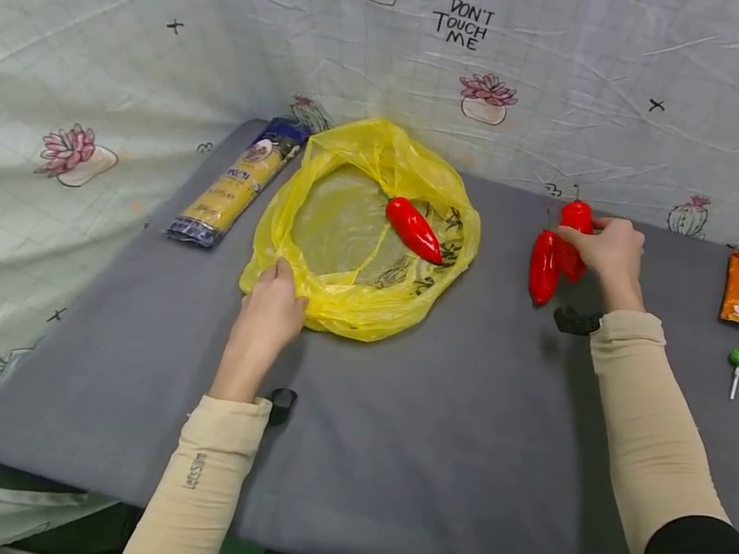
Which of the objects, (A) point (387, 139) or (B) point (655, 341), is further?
(A) point (387, 139)

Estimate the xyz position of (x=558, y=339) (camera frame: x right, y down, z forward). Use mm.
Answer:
(253, 95, 579)

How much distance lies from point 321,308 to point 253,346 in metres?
0.131

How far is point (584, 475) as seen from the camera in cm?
49.2

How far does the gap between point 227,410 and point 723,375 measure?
602 mm

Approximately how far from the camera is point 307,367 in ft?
1.830

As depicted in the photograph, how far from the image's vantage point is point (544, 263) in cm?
60.4

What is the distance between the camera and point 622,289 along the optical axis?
0.442 meters

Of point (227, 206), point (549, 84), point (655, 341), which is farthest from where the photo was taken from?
point (227, 206)

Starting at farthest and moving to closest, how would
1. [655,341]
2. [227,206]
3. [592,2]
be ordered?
[227,206], [592,2], [655,341]

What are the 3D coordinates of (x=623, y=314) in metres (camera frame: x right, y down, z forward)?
(0.257, 0.043, 0.425)

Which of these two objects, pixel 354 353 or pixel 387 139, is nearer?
pixel 354 353

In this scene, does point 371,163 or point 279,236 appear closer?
point 279,236

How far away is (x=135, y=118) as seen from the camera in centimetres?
58.7

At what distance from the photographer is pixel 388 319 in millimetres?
555

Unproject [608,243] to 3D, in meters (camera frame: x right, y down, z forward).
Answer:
(0.269, -0.042, 0.473)

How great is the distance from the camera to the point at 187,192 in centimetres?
73.9

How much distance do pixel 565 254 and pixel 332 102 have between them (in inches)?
17.29

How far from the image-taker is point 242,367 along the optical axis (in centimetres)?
43.5

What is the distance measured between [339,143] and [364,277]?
0.235m

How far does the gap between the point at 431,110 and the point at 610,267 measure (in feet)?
1.246

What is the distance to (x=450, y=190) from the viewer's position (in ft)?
2.127

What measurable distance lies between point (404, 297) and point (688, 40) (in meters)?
0.463
